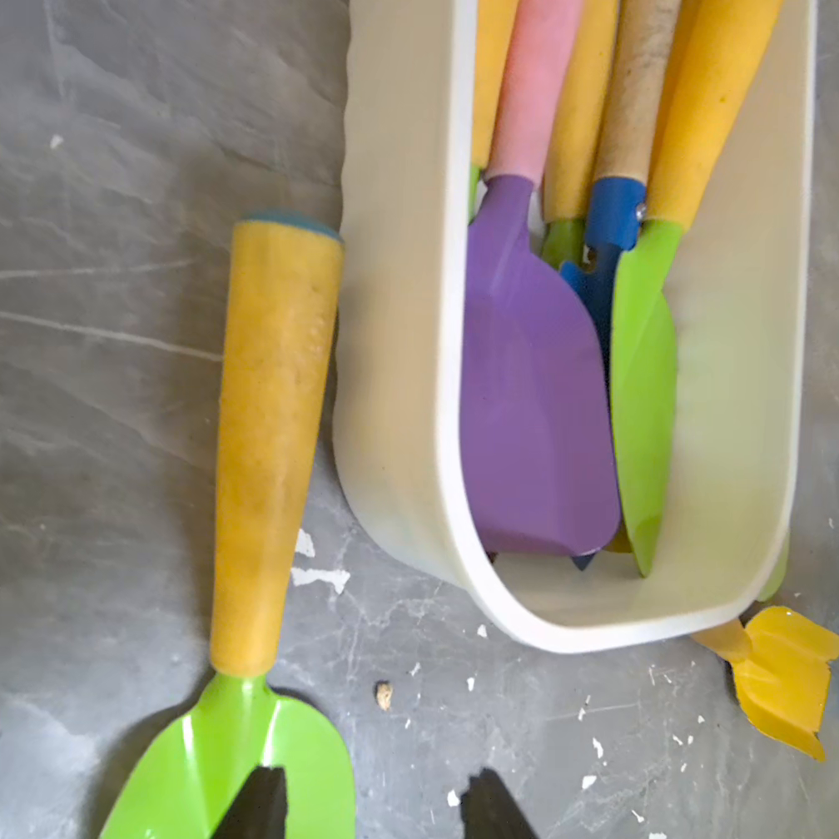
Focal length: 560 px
As a diptych made by cutting this image in two, which panel omits the shovel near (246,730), left or right? Format: JSON
Answer: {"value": "right"}
Which side of centre, left or right, is the only one the shovel is absent from? Format: JSON
Answer: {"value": "right"}
